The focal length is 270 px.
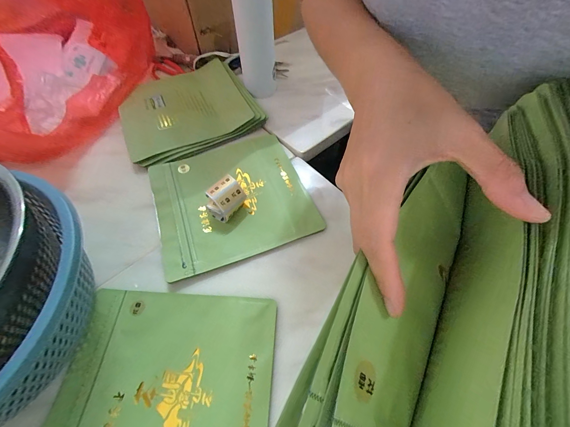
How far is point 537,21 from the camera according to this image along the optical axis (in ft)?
0.477

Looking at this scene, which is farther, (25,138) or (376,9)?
(25,138)

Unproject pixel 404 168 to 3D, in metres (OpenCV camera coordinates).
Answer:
(0.065, -0.024, 0.148)

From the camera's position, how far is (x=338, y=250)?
0.397 m

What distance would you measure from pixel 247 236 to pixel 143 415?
23.7 centimetres

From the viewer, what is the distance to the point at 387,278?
148 mm

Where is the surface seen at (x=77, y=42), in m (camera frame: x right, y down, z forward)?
(-0.468, -0.385, 0.617)

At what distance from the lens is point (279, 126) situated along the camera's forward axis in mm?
548

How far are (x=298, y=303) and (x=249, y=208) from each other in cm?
16.5

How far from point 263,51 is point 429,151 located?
474 millimetres

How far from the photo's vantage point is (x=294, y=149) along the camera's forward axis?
0.508 metres

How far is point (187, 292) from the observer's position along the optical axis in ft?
1.189

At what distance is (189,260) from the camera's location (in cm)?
38.3

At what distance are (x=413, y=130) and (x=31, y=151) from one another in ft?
1.939

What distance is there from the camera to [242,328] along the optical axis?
33.6 cm

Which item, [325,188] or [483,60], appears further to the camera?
[325,188]

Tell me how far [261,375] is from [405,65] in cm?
32.6

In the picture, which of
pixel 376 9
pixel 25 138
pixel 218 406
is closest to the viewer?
pixel 376 9

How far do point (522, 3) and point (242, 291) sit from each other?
1.168ft

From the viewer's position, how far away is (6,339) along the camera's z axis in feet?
0.816

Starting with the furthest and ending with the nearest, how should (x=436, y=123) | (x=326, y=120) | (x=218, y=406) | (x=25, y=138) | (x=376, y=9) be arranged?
(x=326, y=120) > (x=25, y=138) > (x=218, y=406) > (x=376, y=9) > (x=436, y=123)

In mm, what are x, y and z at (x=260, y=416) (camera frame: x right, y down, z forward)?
(-26, 213, 289)

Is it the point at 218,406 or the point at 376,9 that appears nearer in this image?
the point at 376,9
